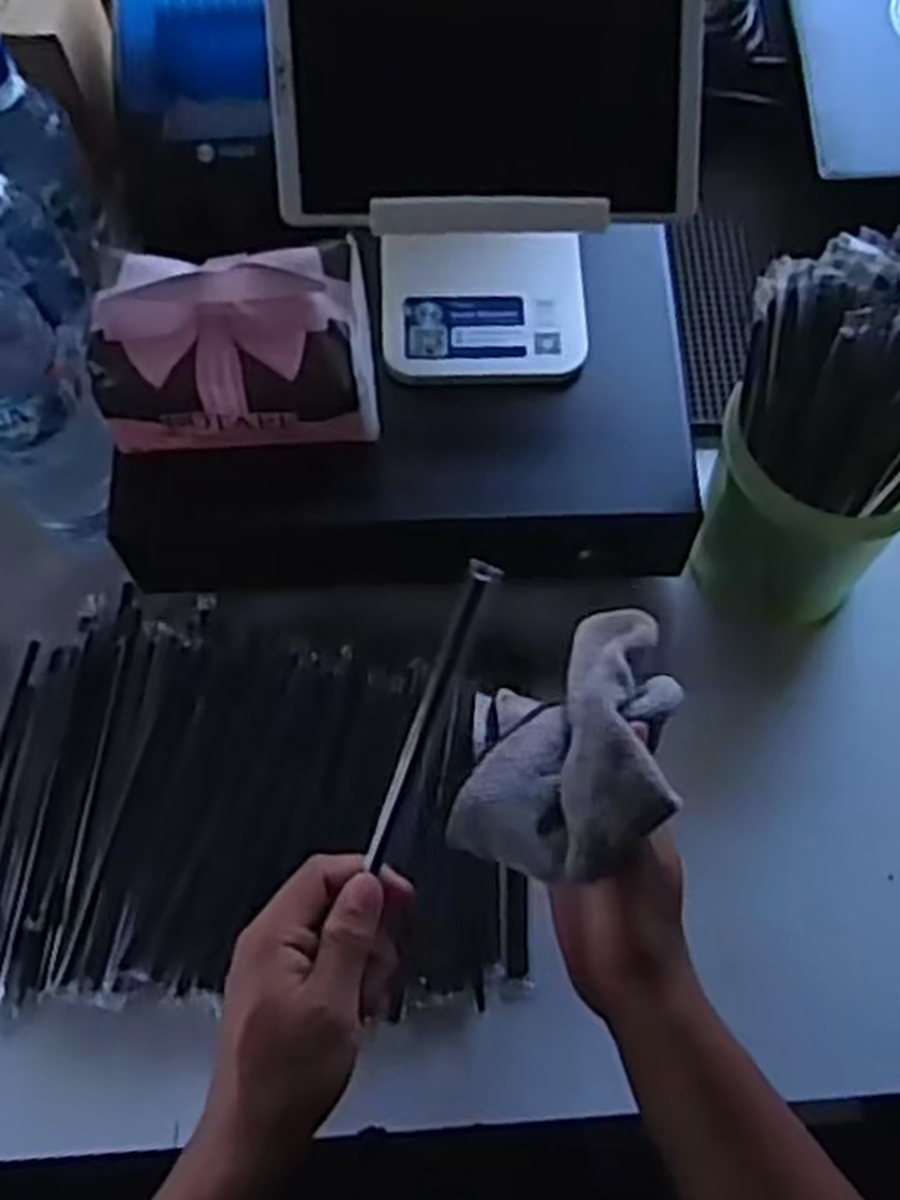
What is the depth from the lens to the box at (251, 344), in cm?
57.6
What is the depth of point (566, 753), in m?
0.461
